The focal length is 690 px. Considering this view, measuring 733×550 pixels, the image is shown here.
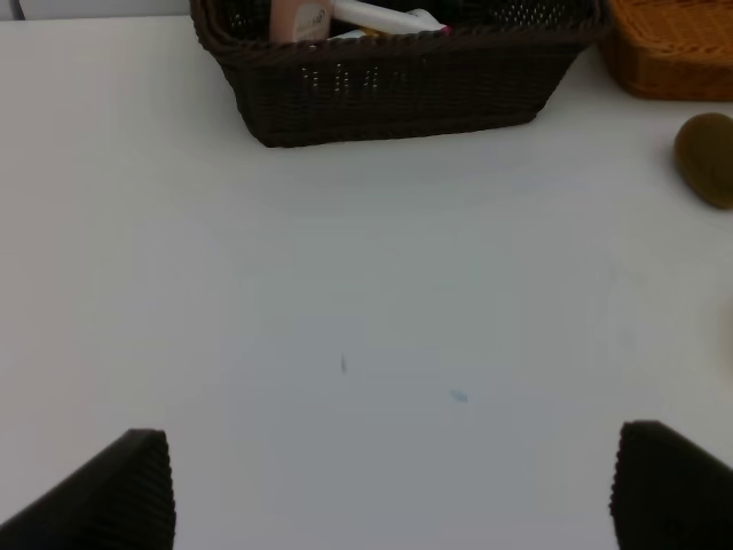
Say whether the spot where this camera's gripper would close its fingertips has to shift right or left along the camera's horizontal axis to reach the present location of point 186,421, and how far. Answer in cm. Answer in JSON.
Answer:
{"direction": "left", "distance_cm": 10.8}

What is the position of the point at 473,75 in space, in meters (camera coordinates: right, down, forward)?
(0.074, -0.147, 0.507)

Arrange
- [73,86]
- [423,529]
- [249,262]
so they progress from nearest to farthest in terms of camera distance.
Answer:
[423,529] → [249,262] → [73,86]

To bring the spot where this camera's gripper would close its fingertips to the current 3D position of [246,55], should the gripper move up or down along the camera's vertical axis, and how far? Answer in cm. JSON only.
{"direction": "up", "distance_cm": 17.0}

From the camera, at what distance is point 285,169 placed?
1.732 ft

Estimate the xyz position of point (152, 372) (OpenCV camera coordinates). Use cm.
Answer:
(-12.8, 5.6, 41.0)

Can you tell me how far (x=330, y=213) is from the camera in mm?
504

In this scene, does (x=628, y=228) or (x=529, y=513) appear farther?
(x=628, y=228)

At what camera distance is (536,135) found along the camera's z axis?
0.581 meters

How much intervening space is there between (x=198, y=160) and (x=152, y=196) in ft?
0.157

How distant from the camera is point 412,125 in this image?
1.786ft

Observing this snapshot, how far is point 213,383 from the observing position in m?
0.410

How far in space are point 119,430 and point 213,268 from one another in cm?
12.2

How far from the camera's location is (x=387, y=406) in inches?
16.19

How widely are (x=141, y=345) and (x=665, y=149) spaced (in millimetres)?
443

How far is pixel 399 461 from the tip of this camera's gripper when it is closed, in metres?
0.277

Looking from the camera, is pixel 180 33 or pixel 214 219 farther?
pixel 180 33

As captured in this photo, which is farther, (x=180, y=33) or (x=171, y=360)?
(x=180, y=33)

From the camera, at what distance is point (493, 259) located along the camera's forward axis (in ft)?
1.611

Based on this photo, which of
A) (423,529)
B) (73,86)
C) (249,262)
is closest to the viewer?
(423,529)

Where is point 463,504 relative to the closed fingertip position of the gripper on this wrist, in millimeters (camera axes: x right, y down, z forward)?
(46, 93, 255)

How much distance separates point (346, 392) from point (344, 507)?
0.224 ft

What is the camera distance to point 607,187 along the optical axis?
0.549 metres

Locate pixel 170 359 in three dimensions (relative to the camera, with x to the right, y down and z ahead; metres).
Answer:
(-0.121, 0.049, 0.417)

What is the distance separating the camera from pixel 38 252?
457 millimetres

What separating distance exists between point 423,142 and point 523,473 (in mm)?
280
